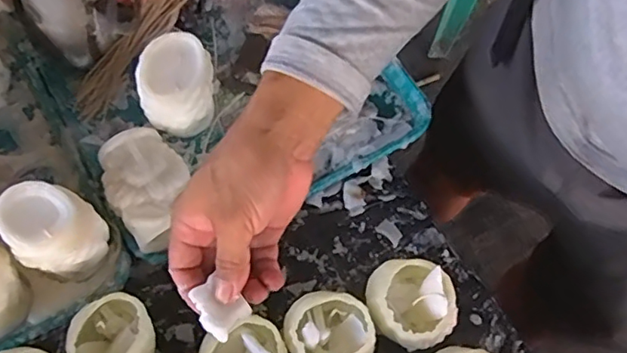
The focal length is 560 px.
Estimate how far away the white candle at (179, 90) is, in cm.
52.3
